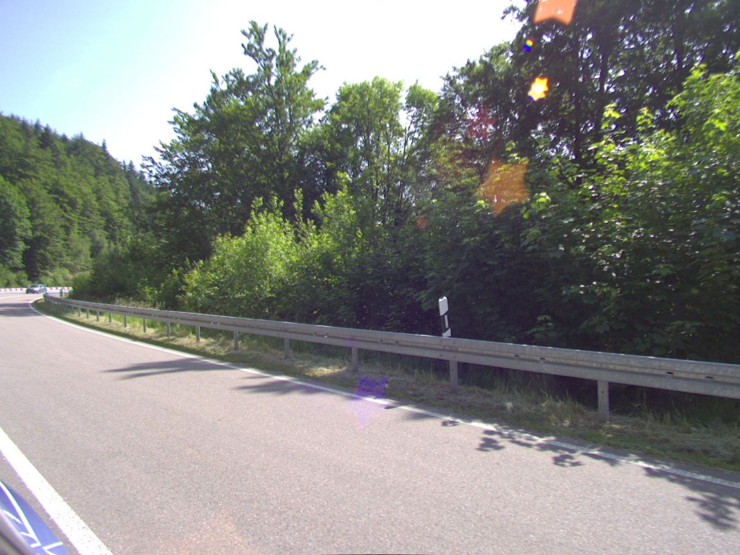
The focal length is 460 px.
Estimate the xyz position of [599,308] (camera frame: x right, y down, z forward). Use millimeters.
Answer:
(3820, 499, 7564)

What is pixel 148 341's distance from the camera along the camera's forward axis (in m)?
13.1

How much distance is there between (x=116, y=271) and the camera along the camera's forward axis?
33.1m

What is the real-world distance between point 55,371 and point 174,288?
18.7m

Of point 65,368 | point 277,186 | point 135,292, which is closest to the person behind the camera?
point 65,368

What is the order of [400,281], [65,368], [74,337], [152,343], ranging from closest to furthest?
[65,368]
[400,281]
[152,343]
[74,337]

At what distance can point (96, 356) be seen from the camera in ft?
33.5

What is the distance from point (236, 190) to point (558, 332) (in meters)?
30.8

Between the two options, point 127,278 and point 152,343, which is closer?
point 152,343

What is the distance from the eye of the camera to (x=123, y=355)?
10399 mm

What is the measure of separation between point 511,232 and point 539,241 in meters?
0.54

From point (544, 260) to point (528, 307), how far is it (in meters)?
0.88

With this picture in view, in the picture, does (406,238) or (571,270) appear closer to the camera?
(571,270)

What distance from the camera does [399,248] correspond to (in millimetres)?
13679

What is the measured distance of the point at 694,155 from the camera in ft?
23.5

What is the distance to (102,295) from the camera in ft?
102

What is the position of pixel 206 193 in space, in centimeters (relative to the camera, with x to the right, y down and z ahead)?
(-1430, -713, 4071)

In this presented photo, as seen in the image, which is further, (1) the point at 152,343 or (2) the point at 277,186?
(2) the point at 277,186

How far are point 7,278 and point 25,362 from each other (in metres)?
90.2

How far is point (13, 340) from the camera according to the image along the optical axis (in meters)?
13.3

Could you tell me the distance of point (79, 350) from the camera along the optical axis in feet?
37.2

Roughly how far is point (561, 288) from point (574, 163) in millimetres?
2046

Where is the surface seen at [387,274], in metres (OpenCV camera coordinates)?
(0.51, -0.10, 13.29)
